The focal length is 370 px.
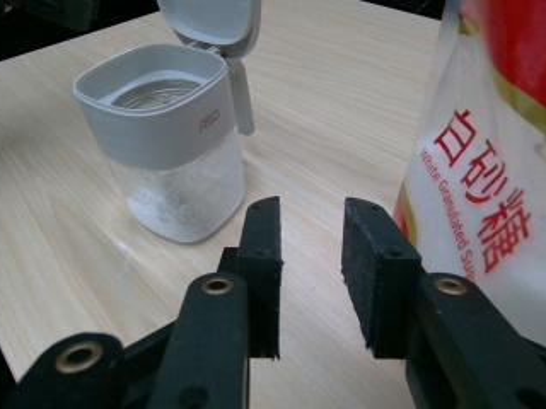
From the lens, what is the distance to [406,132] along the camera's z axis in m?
0.33

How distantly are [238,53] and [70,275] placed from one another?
17.6 centimetres

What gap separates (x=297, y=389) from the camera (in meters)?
0.18

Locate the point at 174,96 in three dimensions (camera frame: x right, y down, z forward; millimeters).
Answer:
(-63, -70, 241)

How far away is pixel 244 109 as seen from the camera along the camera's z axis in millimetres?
282

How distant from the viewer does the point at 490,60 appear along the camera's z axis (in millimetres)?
120

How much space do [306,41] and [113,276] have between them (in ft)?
1.25

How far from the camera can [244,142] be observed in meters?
0.33

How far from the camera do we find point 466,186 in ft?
0.45

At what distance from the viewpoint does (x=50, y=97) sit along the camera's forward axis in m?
0.41

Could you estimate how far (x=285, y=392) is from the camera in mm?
182

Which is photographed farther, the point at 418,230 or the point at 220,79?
the point at 220,79

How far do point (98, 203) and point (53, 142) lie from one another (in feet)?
0.36

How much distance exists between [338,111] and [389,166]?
90mm

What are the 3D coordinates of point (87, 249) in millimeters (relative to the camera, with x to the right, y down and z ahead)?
(-125, 31, 254)

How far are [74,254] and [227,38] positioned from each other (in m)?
0.17

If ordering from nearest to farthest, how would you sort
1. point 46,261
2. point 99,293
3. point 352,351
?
point 352,351
point 99,293
point 46,261

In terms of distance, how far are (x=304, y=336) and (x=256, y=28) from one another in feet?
0.58

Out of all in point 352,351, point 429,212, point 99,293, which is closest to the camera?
point 429,212

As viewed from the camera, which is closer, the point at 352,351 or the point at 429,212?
the point at 429,212

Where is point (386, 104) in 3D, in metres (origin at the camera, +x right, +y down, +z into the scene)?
(0.112, -0.098, 0.362)

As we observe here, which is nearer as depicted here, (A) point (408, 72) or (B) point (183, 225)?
(B) point (183, 225)

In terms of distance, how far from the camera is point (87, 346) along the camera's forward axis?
6.0 centimetres
